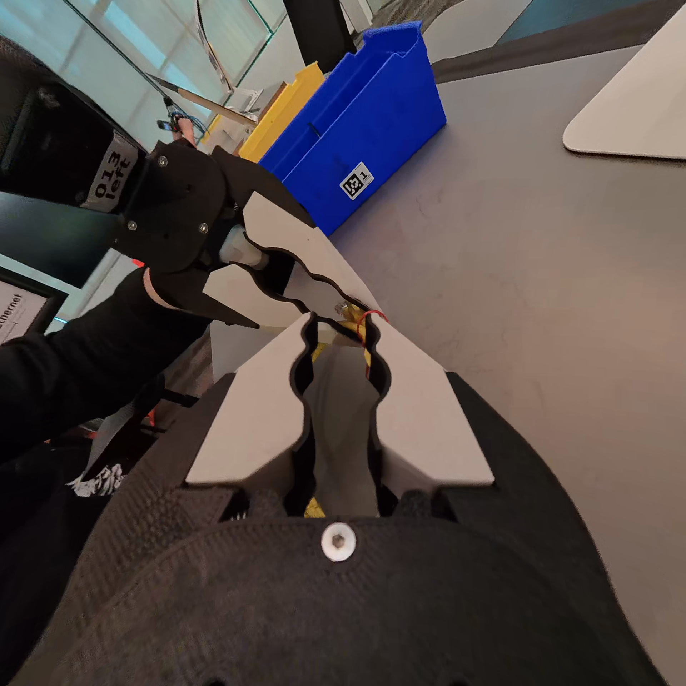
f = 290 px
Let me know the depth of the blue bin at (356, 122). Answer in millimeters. Maybe 337mm.
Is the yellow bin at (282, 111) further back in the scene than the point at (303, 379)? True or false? true
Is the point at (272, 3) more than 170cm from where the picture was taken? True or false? true
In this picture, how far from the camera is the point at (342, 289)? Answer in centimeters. It's roughly 16.7cm from the lens.
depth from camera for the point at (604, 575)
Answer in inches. 1.9in.
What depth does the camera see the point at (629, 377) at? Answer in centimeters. The depth is 15.1cm.
